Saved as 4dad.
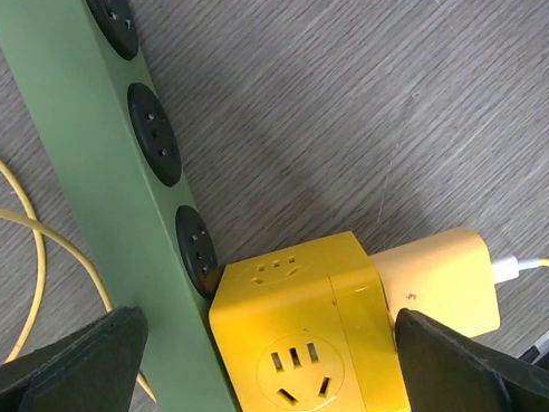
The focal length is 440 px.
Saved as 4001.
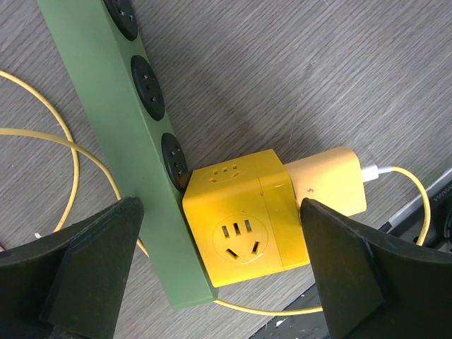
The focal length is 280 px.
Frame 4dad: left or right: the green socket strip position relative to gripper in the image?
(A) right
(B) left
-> B
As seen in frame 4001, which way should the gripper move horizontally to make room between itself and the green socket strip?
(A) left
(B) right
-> B
